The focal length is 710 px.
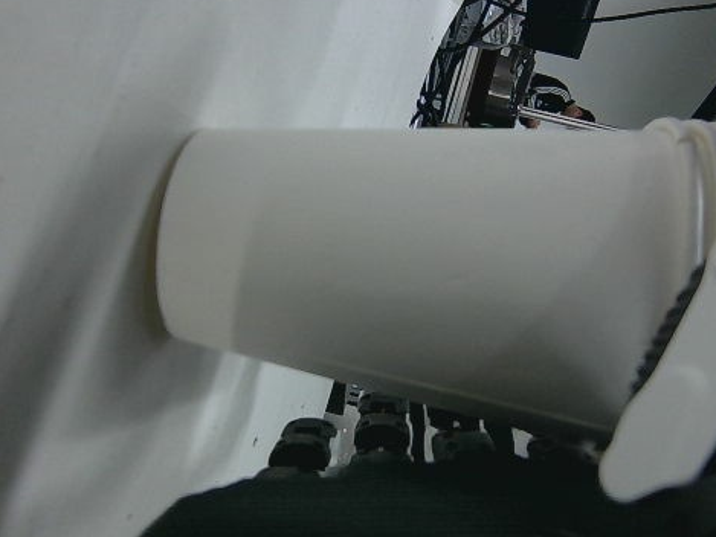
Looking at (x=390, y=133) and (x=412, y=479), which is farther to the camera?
(x=390, y=133)

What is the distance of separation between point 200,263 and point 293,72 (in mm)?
101

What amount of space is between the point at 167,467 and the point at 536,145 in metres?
0.158

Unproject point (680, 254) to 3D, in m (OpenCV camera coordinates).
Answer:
(0.053, -0.002, 0.115)

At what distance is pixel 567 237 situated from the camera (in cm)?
12.2

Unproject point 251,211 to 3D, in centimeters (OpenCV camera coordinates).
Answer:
(-2.4, -1.3, 16.2)

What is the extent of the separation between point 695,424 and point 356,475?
45mm

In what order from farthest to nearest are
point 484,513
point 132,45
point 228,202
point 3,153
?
point 228,202
point 132,45
point 3,153
point 484,513

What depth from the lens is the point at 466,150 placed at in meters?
0.141

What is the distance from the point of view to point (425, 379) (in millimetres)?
137

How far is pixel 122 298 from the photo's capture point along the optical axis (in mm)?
167

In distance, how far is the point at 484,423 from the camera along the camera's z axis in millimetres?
147

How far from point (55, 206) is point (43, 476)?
62mm

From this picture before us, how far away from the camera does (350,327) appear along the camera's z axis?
0.499ft

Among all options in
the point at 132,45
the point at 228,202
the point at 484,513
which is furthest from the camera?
the point at 228,202

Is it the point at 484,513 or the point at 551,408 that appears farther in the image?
the point at 551,408

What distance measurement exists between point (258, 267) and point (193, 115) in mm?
45

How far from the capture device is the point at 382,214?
14.9 cm

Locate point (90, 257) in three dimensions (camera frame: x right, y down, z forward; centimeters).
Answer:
(-5.5, -0.2, 14.8)

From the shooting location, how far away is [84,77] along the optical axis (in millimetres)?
129

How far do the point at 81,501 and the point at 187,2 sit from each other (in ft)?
0.397

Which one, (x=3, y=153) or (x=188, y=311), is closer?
(x=3, y=153)

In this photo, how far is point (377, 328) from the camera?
14.7cm
